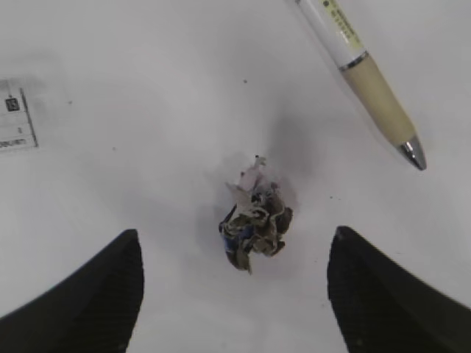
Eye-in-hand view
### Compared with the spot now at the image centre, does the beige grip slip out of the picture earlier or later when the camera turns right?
later

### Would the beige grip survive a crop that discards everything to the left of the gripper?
yes

